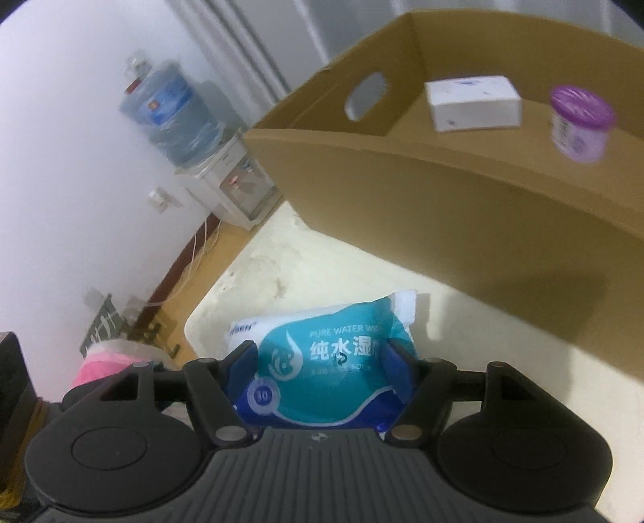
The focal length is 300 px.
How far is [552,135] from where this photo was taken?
23.1 cm

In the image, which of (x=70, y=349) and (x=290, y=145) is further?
(x=70, y=349)

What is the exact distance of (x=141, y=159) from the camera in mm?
1060

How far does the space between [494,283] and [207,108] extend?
4.054 feet

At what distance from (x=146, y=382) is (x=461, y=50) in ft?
1.463

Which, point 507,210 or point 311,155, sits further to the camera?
point 311,155

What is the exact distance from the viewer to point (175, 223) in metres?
1.337

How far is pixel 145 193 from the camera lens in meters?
1.148

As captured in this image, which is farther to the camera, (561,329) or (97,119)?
(97,119)

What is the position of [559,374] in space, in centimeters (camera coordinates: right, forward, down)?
(17.4, 15.4, 7.1)

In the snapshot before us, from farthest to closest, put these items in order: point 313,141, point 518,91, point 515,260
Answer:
point 518,91 > point 313,141 > point 515,260

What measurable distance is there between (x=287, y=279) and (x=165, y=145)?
107.5 centimetres

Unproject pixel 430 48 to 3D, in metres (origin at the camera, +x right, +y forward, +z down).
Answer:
(0.153, 0.298, -0.310)

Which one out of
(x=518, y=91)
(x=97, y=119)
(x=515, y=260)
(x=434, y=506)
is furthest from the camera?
(x=97, y=119)

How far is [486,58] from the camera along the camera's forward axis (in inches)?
10.09

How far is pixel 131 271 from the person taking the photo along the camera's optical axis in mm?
1258

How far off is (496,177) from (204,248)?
1.542 m

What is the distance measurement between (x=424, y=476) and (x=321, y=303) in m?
0.226

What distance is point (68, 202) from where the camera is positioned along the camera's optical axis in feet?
2.920

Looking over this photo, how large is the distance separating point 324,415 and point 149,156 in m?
1.351

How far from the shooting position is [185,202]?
4.345ft

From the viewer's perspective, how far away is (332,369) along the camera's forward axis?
115 millimetres

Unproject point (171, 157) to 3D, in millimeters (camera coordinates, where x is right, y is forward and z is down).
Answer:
(-620, 1076, -501)
